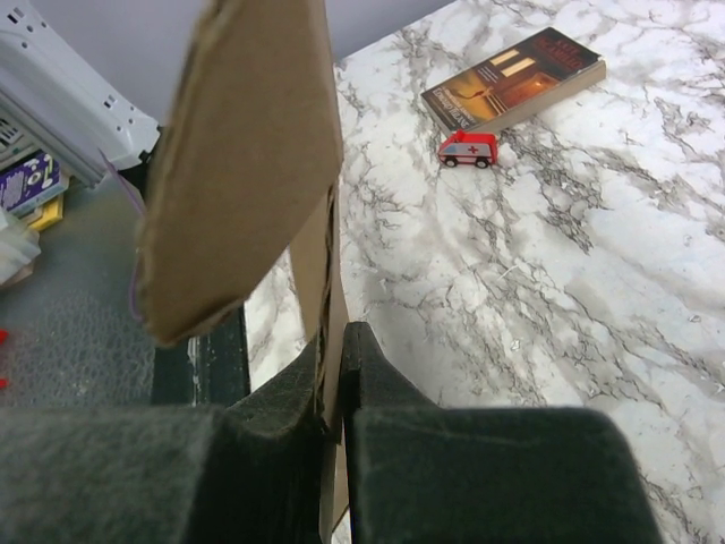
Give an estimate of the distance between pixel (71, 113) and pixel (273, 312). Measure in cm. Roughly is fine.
Close to 32 cm.
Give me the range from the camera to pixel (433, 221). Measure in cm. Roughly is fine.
Somewhere near 52 cm.
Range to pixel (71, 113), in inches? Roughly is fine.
Roughly 19 in.
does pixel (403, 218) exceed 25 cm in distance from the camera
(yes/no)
yes
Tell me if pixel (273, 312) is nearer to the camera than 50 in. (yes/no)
yes
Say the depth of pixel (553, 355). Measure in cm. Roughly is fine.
39 cm.
